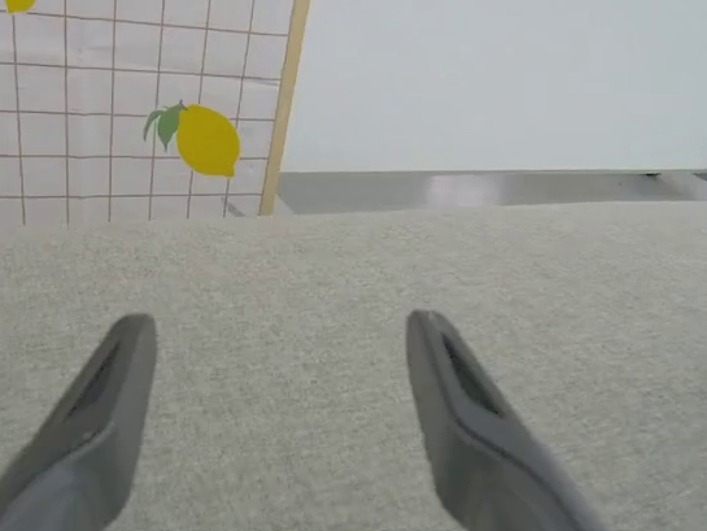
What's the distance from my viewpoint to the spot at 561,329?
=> 9.6 in.
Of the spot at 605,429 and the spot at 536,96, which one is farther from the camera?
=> The spot at 536,96.
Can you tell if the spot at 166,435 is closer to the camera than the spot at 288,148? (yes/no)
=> Yes.
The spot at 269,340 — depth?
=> 7.6 in.
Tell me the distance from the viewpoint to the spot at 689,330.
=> 10.6 in.
